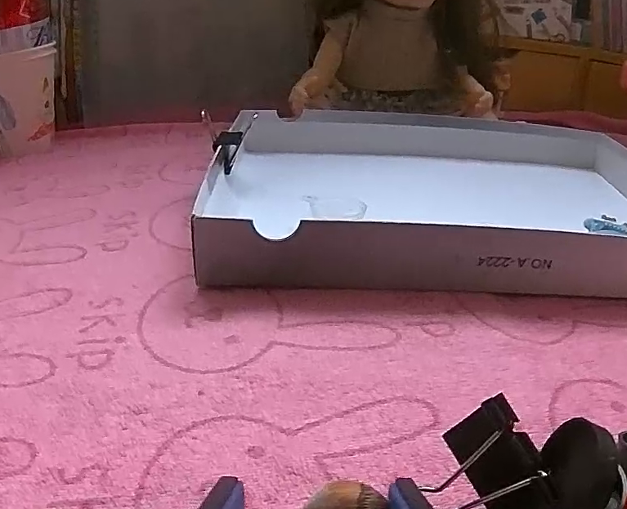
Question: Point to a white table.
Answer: I can't find the white table in this picture.

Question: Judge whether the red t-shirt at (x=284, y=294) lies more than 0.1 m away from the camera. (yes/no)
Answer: I can't spot any red t-shirt.

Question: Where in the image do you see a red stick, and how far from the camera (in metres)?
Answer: The camera can't see the red stick from here.

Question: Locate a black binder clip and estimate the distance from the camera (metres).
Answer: (x=491, y=457), 0.149 m

